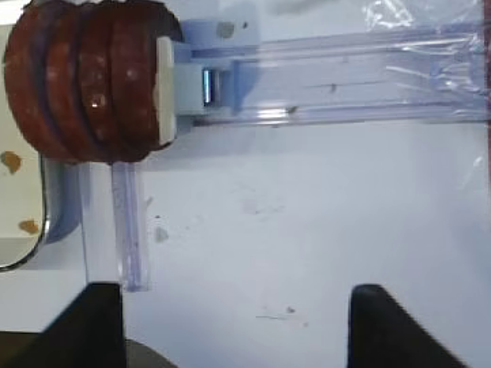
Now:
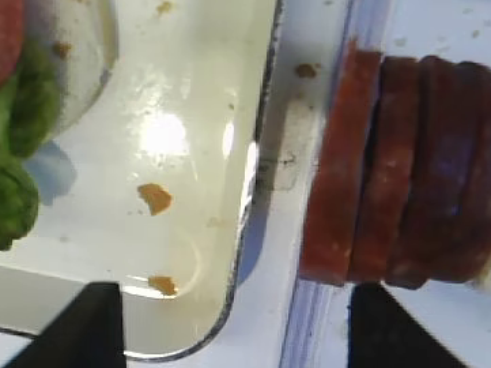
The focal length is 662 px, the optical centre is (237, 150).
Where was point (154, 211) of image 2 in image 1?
[12, 172]
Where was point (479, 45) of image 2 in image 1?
[183, 1]
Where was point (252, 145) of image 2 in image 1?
hidden
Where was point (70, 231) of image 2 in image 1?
out of view
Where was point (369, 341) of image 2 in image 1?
on the gripper
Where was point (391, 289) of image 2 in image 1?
[177, 194]
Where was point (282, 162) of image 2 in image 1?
hidden
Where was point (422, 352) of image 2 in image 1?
on the gripper
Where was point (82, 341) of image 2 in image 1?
on the gripper
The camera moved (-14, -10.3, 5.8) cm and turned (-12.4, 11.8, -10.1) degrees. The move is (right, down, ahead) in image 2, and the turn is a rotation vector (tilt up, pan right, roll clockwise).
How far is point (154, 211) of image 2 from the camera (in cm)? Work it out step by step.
Match in image 1: (12, 172)
Lens distortion: small
Corrected for the turn = (12, 172) rotated by (12.4, -11.8, 10.1) degrees = (-149, -36)
Disparity in x = -149 - 154 = -303 px
Pixels from centre = -149 - 237 = -386 px
Depth = (focal length × move right - pixels from centre × move ahead) / disparity = (662 × (-14) - (-386) × 5.8) / (-303) = (-9268 - (-2238.8)) / (-303) = -7029.2 / (-303) = 23.2 cm
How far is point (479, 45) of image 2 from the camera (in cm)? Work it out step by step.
Match in image 1: (183, 1)
Lens distortion: small
Corrected for the turn = (183, 1) rotated by (12.4, -11.8, 10.1) degrees = (76, -190)
Disparity in x = 76 - 479 = -403 px
Pixels from centre = 76 - 237 = -161 px
Depth = (focal length × move right - pixels from centre × move ahead) / disparity = (662 × (-14) - (-161) × 5.8) / (-403) = (-9268 - (-933.8)) / (-403) = -8334.2 / (-403) = 20.7 cm
